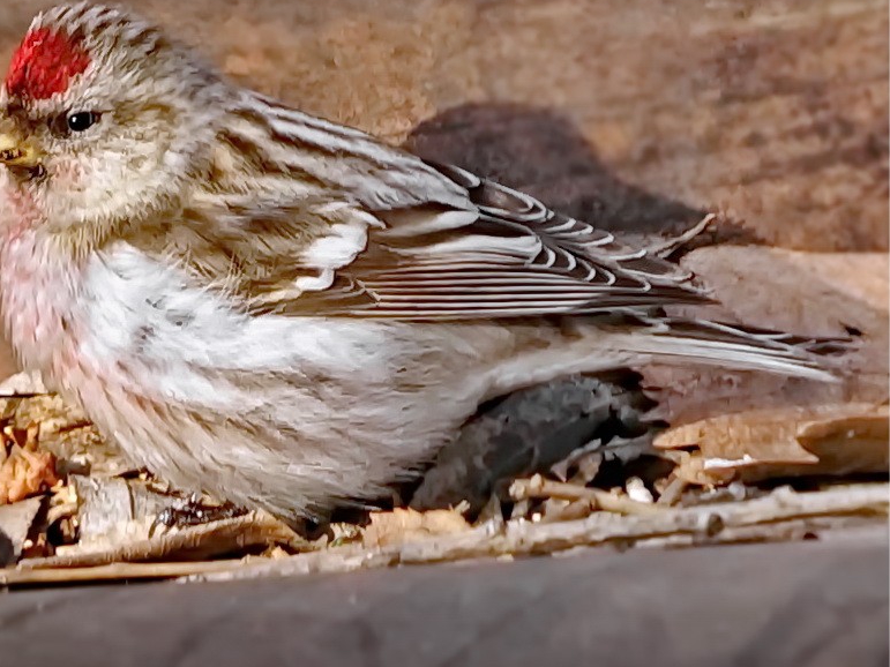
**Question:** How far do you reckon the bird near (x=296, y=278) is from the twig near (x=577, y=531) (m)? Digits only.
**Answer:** 0.054

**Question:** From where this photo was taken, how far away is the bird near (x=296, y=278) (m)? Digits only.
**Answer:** 0.256

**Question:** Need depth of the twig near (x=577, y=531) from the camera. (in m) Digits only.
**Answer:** 0.228

